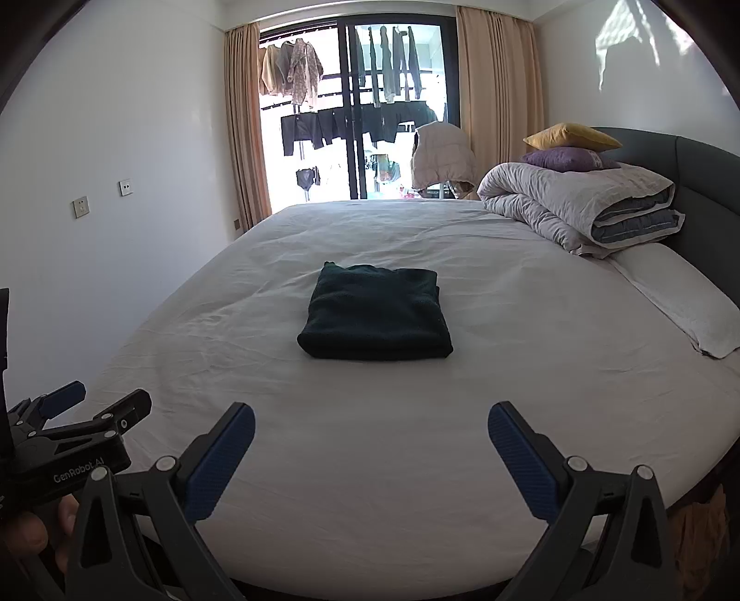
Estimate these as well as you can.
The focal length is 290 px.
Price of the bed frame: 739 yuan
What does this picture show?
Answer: It shows a bedroom with a large pale bed, a dark piece of fabric lying on it, gripper jaws in the foreground and laundry hanging beyond a glass door.
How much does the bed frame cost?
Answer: The bed frame costs 739 yuan.
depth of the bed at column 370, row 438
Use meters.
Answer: About 0.325 m.
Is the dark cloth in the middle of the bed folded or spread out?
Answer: It is folded.
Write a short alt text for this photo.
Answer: A gripper's view across a bed in a sunlit bedroom.
